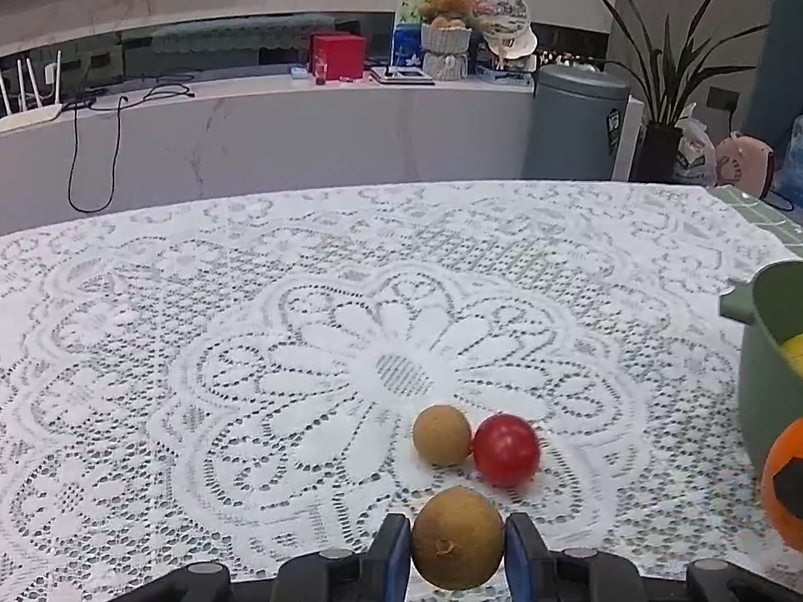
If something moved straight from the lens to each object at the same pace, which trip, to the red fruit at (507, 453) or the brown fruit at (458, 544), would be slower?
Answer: the red fruit
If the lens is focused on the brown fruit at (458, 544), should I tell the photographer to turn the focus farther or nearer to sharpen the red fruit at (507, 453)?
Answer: farther
